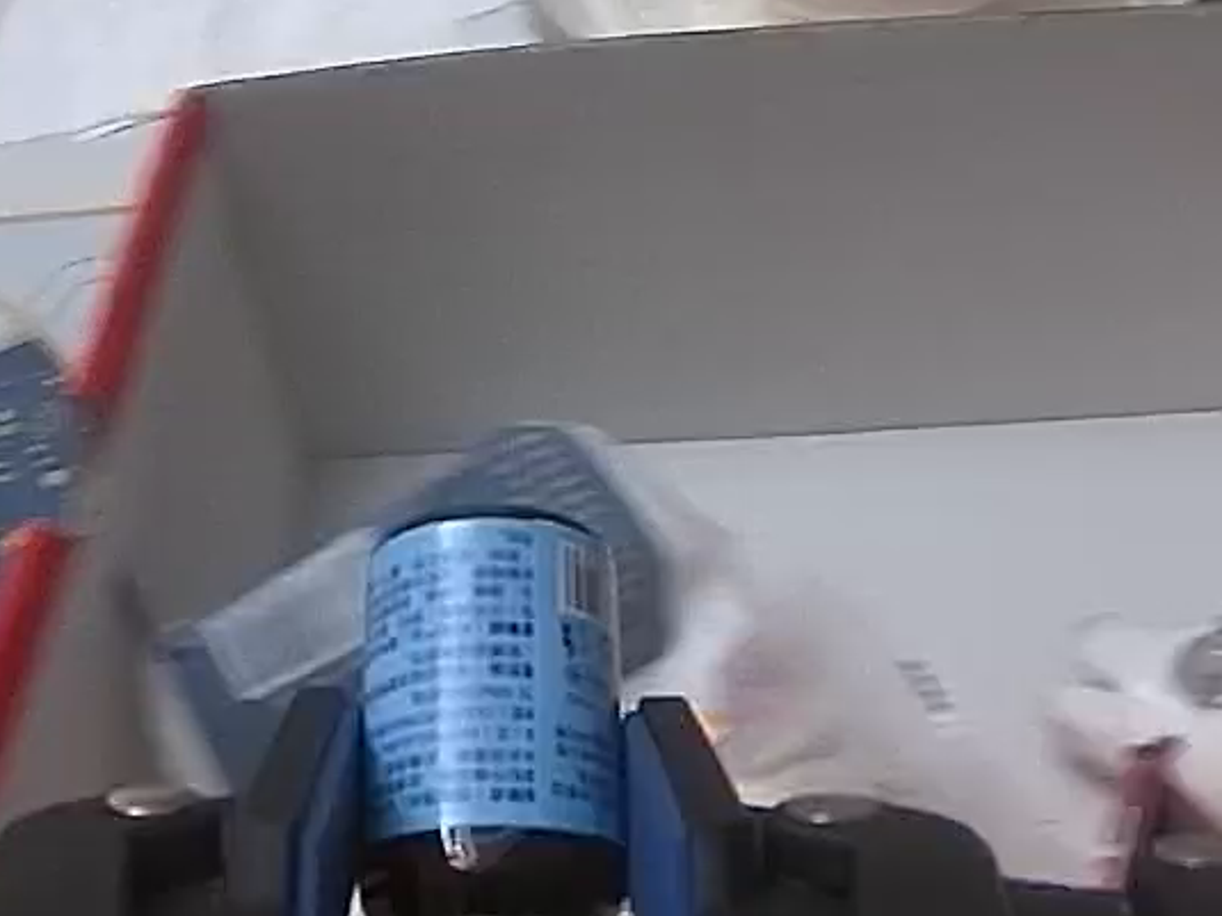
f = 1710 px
The image puts the blue label at a depth of 0.14 m.
A gripper closing on the blue label needs an opening of about 0.02 m.
